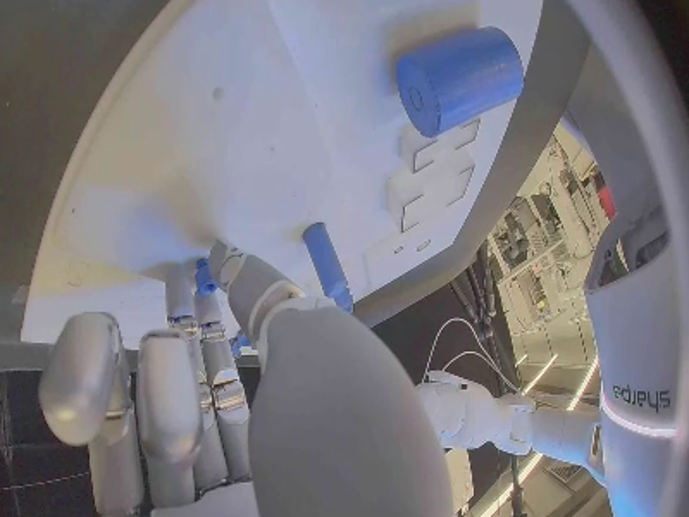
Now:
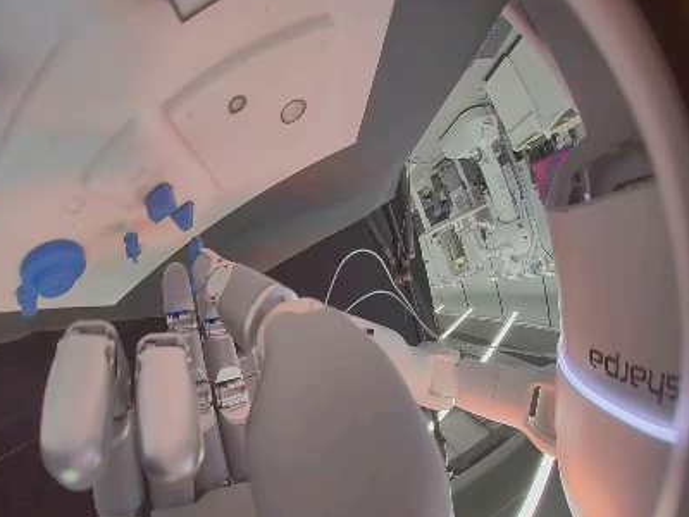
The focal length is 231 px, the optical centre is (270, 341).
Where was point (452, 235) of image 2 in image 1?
[531, 277]
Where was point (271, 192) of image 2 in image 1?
[393, 282]
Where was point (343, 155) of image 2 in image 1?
[443, 253]
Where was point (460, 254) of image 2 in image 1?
[541, 297]
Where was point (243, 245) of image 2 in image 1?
[362, 315]
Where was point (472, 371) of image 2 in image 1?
[545, 417]
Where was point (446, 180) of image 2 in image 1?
[520, 218]
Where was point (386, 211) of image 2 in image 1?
[469, 273]
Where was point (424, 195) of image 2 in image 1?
[500, 237]
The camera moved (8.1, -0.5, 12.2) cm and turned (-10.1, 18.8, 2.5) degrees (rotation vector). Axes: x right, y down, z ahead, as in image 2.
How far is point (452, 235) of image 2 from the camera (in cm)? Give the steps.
Same point in image 1: (531, 277)
Lens distortion: too large to triangulate
Estimated depth ≈ 252.0 cm
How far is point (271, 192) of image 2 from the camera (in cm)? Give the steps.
Same point in image 1: (393, 282)
Lens distortion: too large to triangulate
Estimated depth ≈ 26.4 cm
